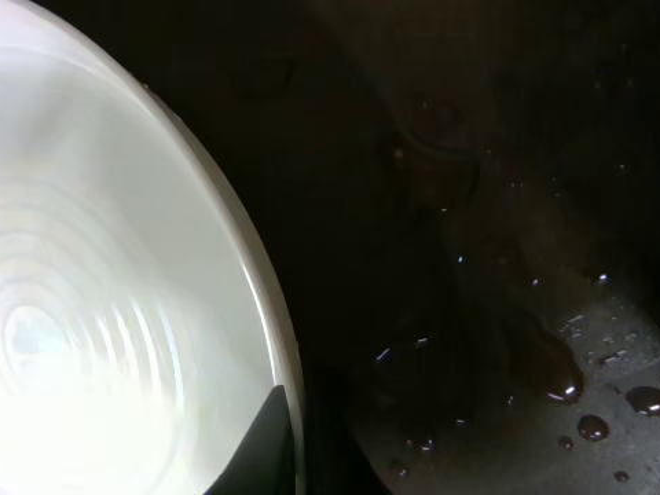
1. I'm checking: the brown tray floor at [579, 399] further than 4.6 centimeters from the camera?
yes
2. Need to know if pixel [242, 424] is further from the camera than pixel [550, 429].
yes
3. What depth would a depth sensor at the camera report for pixel [138, 63]? Measure in cm. No need to be exact.
10
4. Give the depth of pixel [147, 135] relative to the camera. Measure in cm. No need to be exact.
10
5. Based on this photo, what's the distance between the brown tray floor at [579, 399] and pixel [393, 257]? Measure in cm. No need to be exact.
4
6. How far away does pixel [198, 373] sit from the point where this was shot? Measure in cm. No need to be exact.
11
